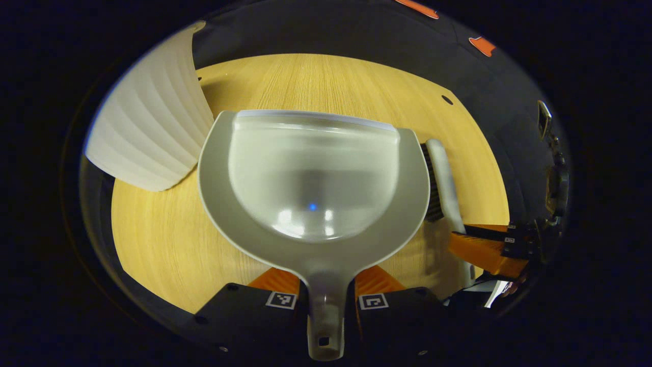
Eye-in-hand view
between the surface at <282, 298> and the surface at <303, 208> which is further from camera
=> The surface at <303, 208>.
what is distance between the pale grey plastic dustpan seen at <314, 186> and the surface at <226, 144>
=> ~96 millimetres.
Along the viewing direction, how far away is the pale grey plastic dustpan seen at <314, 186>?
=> ~144 millimetres.
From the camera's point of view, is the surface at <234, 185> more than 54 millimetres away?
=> Yes.
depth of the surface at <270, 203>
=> ~136 millimetres.
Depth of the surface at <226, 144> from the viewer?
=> ~130 millimetres.
